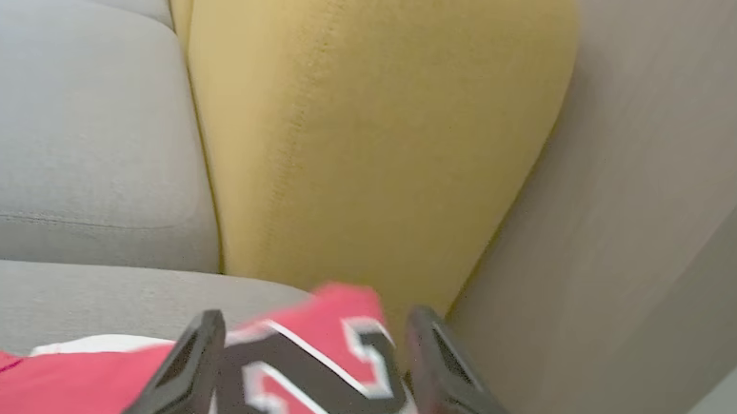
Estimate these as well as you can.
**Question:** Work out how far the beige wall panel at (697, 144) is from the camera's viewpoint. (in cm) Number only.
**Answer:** 43.2

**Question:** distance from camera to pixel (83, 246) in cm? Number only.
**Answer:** 43.5

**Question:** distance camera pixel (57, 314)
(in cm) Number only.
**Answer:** 27.9

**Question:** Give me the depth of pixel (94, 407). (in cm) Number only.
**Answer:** 17.7

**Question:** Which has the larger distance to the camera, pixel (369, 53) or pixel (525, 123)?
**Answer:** pixel (525, 123)

